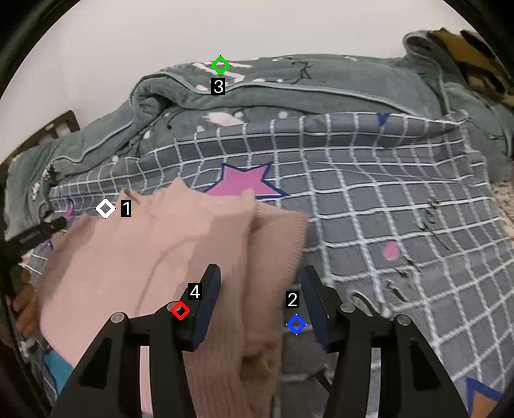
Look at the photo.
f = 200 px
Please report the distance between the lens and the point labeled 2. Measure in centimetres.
13.2
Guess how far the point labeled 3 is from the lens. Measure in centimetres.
37.6
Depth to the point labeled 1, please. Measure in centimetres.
30.4
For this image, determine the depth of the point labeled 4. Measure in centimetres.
7.2
